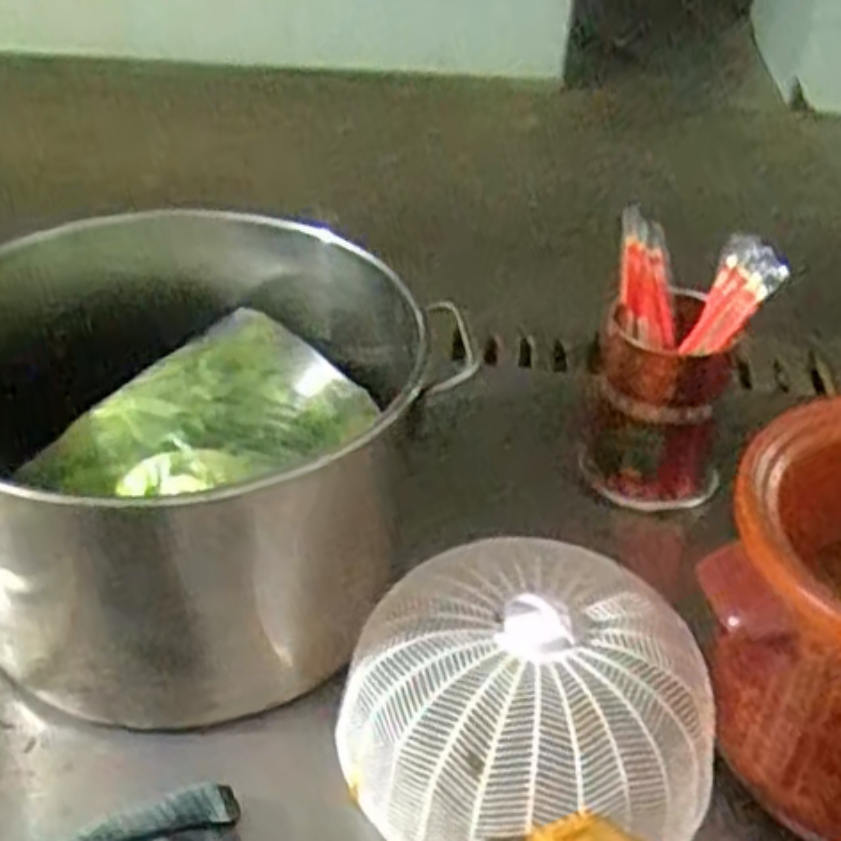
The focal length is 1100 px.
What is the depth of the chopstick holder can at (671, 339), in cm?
90.2
